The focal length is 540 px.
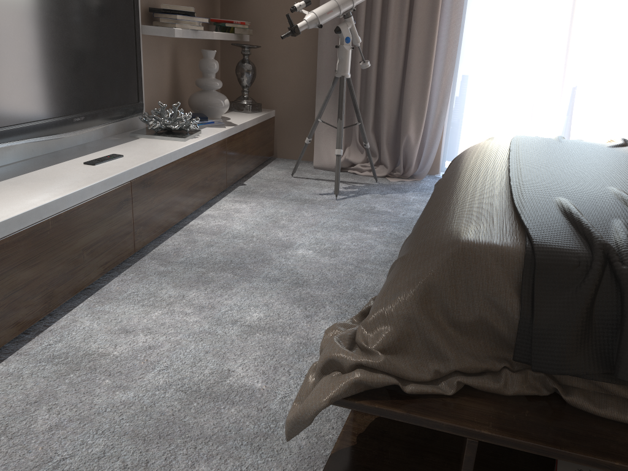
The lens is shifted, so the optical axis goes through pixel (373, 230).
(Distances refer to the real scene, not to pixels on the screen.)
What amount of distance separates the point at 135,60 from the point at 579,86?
308cm

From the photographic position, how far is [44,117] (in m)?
2.04

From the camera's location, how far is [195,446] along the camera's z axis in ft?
4.25

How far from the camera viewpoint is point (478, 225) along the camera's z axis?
128cm

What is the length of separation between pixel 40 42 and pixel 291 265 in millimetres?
1267

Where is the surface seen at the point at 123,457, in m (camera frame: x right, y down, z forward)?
(-0.58, 0.52, 1.24)

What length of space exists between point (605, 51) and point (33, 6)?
11.8 ft

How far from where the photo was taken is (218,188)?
10.6 ft

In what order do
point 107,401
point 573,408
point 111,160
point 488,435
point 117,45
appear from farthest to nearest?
point 117,45
point 111,160
point 107,401
point 573,408
point 488,435

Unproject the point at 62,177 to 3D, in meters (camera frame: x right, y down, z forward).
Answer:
(-1.14, -0.19, 1.98)

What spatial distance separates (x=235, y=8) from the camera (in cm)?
412

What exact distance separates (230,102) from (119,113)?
61.3 inches

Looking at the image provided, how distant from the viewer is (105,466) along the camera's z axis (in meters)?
1.21

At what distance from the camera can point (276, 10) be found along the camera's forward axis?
13.5 ft

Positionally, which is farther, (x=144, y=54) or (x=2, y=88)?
(x=144, y=54)

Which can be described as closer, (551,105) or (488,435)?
(488,435)

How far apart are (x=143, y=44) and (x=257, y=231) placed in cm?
131

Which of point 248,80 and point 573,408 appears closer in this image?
point 573,408

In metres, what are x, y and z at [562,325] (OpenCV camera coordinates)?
(0.38, 0.19, 1.08)

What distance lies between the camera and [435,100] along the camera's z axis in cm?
404

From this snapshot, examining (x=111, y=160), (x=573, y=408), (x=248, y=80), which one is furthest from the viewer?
(x=248, y=80)

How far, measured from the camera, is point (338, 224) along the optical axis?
2980 millimetres

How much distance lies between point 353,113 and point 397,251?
6.05 feet
